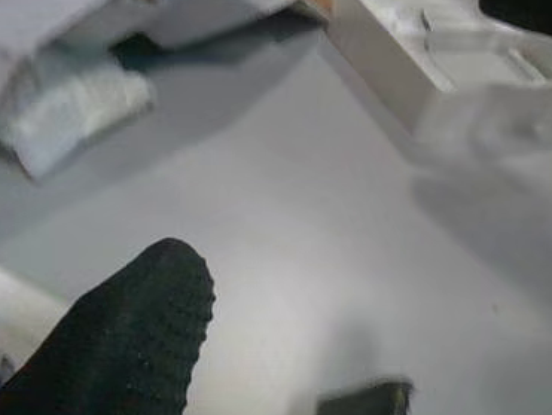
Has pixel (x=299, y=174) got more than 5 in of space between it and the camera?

yep

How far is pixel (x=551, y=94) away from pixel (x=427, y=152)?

Close to 3 in.

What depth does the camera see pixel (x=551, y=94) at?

That's 11 in.

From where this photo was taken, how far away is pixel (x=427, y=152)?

It's 10 in away.

